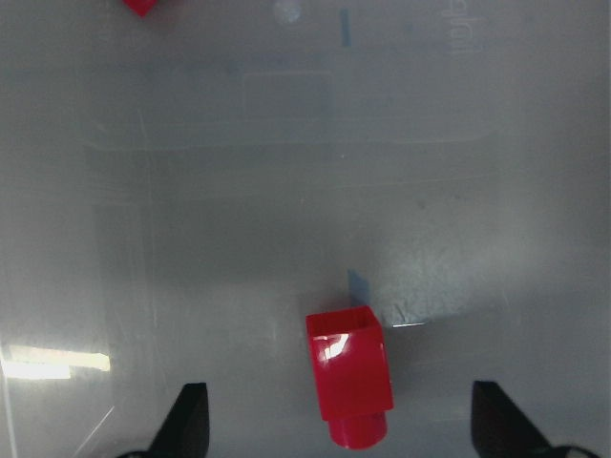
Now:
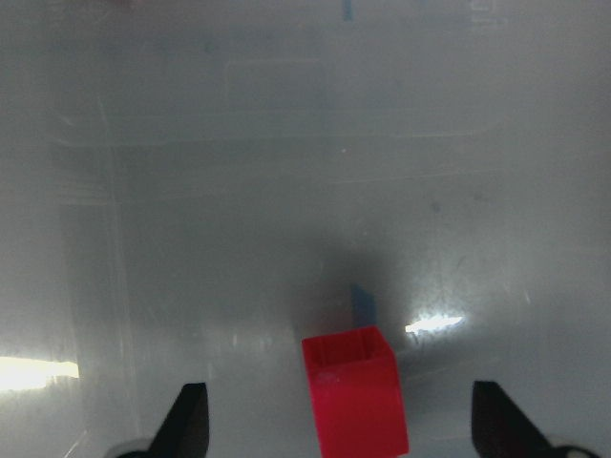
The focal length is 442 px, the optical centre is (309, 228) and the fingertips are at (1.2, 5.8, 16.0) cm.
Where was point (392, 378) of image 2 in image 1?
[378, 343]
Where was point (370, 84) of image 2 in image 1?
[366, 100]
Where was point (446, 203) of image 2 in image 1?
[430, 202]
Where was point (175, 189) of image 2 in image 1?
[196, 189]
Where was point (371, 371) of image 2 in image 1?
[361, 338]
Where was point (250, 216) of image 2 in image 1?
[261, 212]
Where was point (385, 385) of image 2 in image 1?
[373, 350]
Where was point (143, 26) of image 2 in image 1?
[176, 51]
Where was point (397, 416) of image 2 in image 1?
[383, 376]
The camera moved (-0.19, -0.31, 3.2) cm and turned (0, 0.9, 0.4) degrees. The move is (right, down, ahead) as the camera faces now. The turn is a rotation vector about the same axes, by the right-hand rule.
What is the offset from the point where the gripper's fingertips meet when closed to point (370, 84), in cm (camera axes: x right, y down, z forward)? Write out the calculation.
In image 1: (366, 100)
Lens distortion: small
With the camera's turn undone = (366, 100) rotated by (0, -0.9, -0.4) degrees = (358, 100)
Shift in y = 100 - 84 = 16 px
Pixels from centre = 100 - 228 = -128 px
Depth = (focal length × move down - pixels from centre × move ahead) / shift = (442 × (-0.31) - (-128) × 3.2) / 16 = (-137.02 - (-409.6)) / 16 = 272.58 / 16 = 17.0 cm
Right of the camera = (x - centre x) × depth / focal length = (370 - 309) × 17.0 / 442 = 2.3 cm
Down from the camera = (y - centre y) × depth / focal length = (84 - 228) × 17.0 / 442 = -5.5 cm
From the fingertips = (right, down, depth) - fingertips = (2.3, -5.5, 17.0) - (1.2, 5.8, 16.0) = (1.1, -11.3, 1.0) cm
Would the fingertips close on that exact spot? no
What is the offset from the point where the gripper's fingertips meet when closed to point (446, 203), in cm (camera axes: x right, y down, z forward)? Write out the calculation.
In image 1: (430, 202)
Lens distortion: small
With the camera's turn undone = (430, 202) rotated by (0, -0.9, -0.4) degrees = (422, 201)
Shift in x = 422 - 446 = -24 px
Pixels from centre = 422 - 309 = 113 px
Depth = (focal length × move right - pixels from centre × move ahead) / shift = (442 × (-0.19) - 113 × 3.2) / (-24) = (-83.98 - 361.6) / (-24) = -445.58 / (-24) = 18.6 cm
Right of the camera = (x - centre x) × depth / focal length = (446 - 309) × 18.6 / 442 = 5.8 cm
Down from the camera = (y - centre y) × depth / focal length = (203 - 228) × 18.6 / 442 = -1.1 cm
From the fingertips = (right, down, depth) - fingertips = (5.8, -1.1, 18.6) - (1.2, 5.8, 16.0) = (4.6, -6.9, 2.6) cm
Would the fingertips close on that exact spot? no
